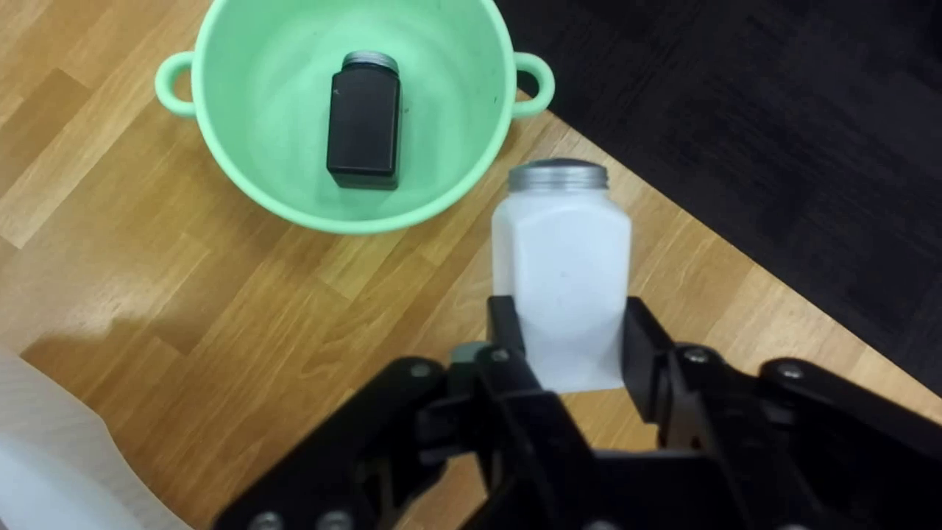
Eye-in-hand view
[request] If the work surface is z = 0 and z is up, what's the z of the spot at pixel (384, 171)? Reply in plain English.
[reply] It's 4cm up.
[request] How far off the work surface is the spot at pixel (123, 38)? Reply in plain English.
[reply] Its height is 0cm.
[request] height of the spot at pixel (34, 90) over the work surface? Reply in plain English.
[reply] Its height is 0cm.
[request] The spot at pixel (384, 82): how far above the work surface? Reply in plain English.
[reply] Its height is 4cm.
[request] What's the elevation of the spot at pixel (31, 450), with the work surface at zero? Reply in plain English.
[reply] Its height is 13cm.
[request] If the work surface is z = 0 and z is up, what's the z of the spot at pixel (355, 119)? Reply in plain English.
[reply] Its height is 4cm.
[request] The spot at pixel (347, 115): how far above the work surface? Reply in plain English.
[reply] It's 4cm up.
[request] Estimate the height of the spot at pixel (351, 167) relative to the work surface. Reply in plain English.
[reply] It's 4cm up.
